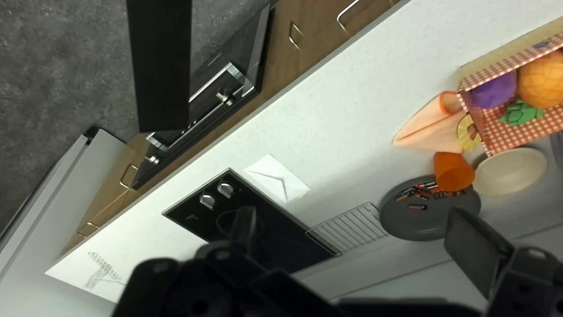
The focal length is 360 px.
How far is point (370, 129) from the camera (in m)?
0.799
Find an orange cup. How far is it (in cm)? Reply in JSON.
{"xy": [452, 171], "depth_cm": 77.1}
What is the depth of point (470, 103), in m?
0.648
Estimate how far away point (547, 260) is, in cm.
11.2
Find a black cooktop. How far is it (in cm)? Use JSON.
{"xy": [278, 237], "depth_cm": 112.6}
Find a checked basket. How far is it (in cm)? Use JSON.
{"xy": [530, 131], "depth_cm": 66.5}
